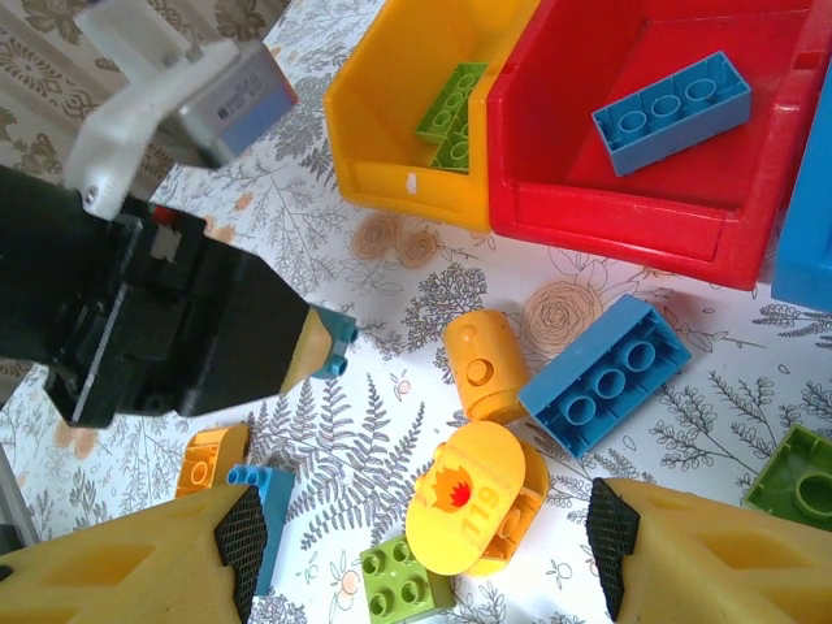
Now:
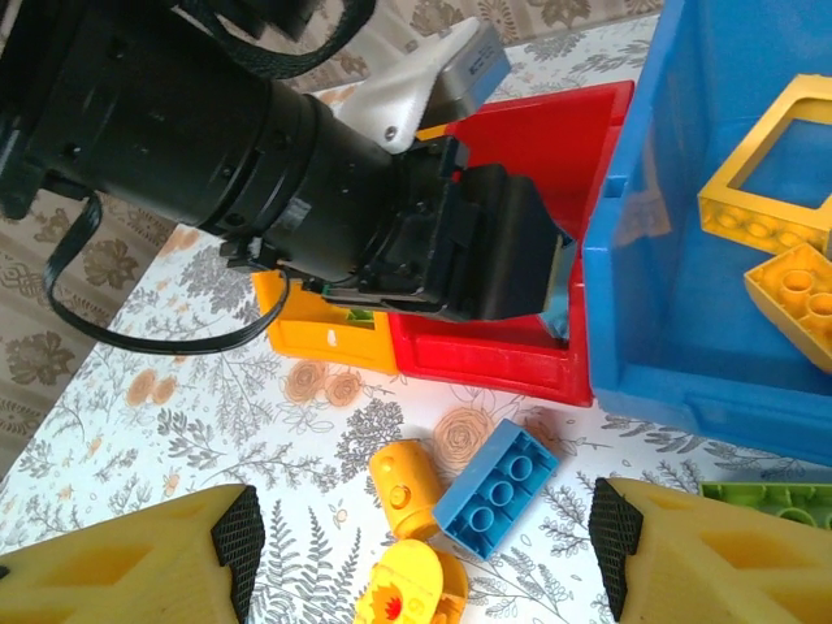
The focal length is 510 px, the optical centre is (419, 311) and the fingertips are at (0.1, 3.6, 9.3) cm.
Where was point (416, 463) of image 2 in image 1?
[502, 337]
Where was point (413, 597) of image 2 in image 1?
[486, 486]
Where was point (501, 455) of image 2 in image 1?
[619, 337]
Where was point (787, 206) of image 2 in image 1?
out of view
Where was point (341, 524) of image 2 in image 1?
[402, 396]
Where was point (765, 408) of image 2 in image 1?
out of view
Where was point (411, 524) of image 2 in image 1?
[489, 405]
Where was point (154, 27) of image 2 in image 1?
out of view
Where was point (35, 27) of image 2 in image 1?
out of view
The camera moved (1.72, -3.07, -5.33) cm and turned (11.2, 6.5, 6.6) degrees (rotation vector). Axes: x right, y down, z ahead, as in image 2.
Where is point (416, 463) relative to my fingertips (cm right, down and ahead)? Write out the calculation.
In image 1: (502, 337)
Lens distortion: small
Corrected for the turn = (502, 337) rotated by (-11.2, -6.5, -6.6) degrees = (453, 432)
Disparity in x = 453 − 416 = 37 px
Pixels from centre = 453 − 419 = 34 px
Depth = (focal length × move right − pixels from centre × move ahead) ÷ disparity = (510 × 1.72 − 34 × (-5.33)) ÷ 37 = (877.2 − (-181.22)) ÷ 37 = 1058.42 ÷ 37 = 28.6 cm
Right of the camera = (x − centre x) × depth ÷ focal length = (416 − 419) × 28.6 ÷ 510 = -0.2 cm
Down from the camera = (y − centre y) × depth ÷ focal length = (463 − 311) × 28.6 ÷ 510 = 8.5 cm
From the fingertips = (right, down, depth) − fingertips = (-0.2, 8.5, 28.6) − (0.1, 3.6, 9.3) = (-0.3, 4.9, 19.3) cm
Between the fingers? no
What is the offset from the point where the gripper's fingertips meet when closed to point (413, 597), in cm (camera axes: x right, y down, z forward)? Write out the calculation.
In image 1: (486, 486)
Lens distortion: small
Corrected for the turn = (486, 486) rotated by (-11.2, -6.5, -6.6) degrees = (458, 598)
Disparity in x = 458 − 413 = 45 px
Pixels from centre = 458 − 419 = 39 px
Depth = (focal length × move right − pixels from centre × move ahead) ÷ disparity = (510 × 1.72 − 39 × (-5.33)) ÷ 45 = (877.2 − (-207.87)) ÷ 45 = 1085.07 ÷ 45 = 24.1 cm
Right of the camera = (x − centre x) × depth ÷ focal length = (413 − 419) × 24.1 ÷ 510 = -0.3 cm
Down from the camera = (y − centre y) × depth ÷ focal length = (597 − 311) × 24.1 ÷ 510 = 13.5 cm
From the fingertips = (right, down, depth) − fingertips = (-0.3, 13.5, 24.1) − (0.1, 3.6, 9.3) = (-0.4, 9.9, 14.8) cm
Between the fingers? no
